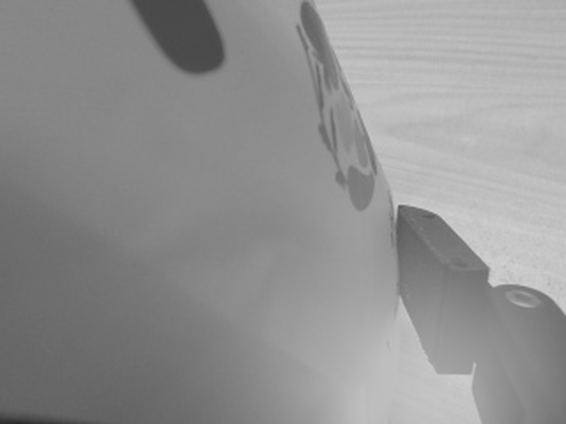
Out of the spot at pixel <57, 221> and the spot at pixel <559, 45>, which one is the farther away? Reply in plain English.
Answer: From the camera's viewpoint, the farther of the spot at pixel <57, 221> and the spot at pixel <559, 45> is the spot at pixel <559, 45>.
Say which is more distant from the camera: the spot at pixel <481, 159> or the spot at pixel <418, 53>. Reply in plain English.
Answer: Of the spot at pixel <481, 159> and the spot at pixel <418, 53>, the more remote from the camera is the spot at pixel <418, 53>.
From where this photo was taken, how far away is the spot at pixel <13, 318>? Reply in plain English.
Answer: Relative to the camera, the spot at pixel <13, 318> sits at a depth of 0.037 m.
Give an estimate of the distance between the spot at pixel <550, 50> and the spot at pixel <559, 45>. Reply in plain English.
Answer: The direct distance between the spot at pixel <550, 50> and the spot at pixel <559, 45> works out to 0.005 m.
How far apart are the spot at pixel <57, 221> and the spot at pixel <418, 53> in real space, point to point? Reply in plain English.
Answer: distance from the spot at pixel <57, 221> to the spot at pixel <418, 53> is roughly 0.199 m
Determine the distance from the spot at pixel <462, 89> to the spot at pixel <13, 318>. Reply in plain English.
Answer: The Euclidean distance from the spot at pixel <462, 89> to the spot at pixel <13, 318> measures 0.185 m.
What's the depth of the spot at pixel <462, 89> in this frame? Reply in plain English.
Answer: The depth of the spot at pixel <462, 89> is 0.172 m.
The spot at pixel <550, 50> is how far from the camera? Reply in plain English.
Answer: From where the picture was taken, the spot at pixel <550, 50> is about 0.168 m away.
